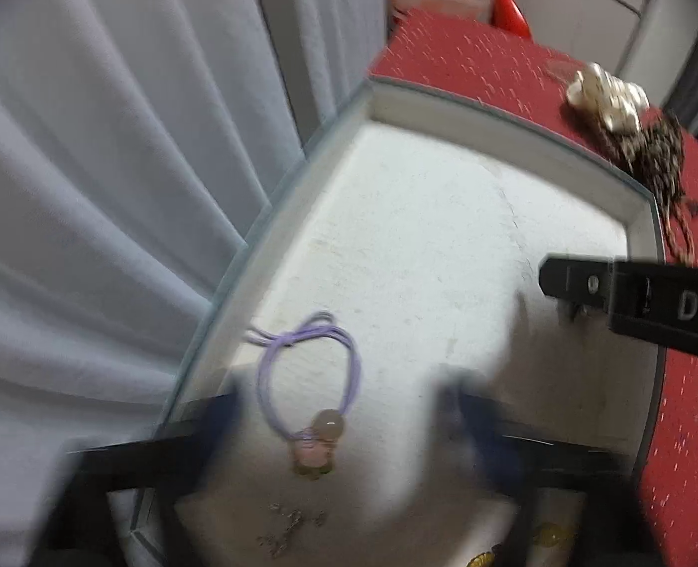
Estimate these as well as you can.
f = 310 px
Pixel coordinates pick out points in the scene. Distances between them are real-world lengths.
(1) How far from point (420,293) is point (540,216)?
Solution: Close to 3.5 inches.
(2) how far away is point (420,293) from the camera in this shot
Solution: Around 5.5 inches.
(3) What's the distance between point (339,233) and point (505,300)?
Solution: Estimated: 3.5 inches.
